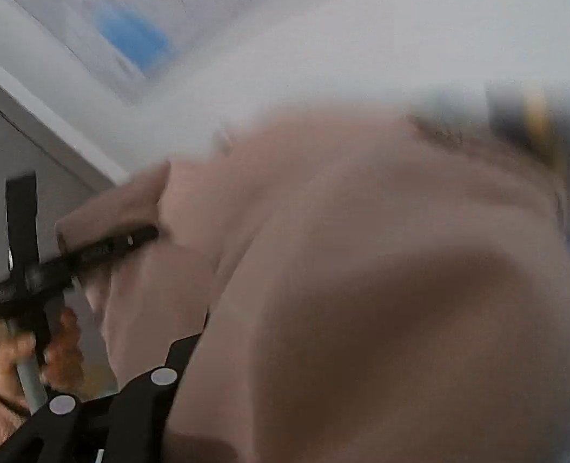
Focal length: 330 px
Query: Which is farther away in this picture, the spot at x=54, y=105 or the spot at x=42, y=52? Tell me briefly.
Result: I'd go with the spot at x=54, y=105.
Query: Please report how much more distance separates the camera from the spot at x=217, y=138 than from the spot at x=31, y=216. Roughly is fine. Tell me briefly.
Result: 9 inches behind.
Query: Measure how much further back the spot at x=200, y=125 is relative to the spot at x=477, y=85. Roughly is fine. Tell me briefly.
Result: Estimated 11 inches.
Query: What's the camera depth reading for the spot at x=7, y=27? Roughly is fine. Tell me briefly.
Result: Depth: 15 inches.
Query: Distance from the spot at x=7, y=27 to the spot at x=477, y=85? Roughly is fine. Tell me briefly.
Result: It's about 30 inches.
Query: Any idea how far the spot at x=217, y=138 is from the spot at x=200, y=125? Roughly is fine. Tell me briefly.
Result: About 1 inch.
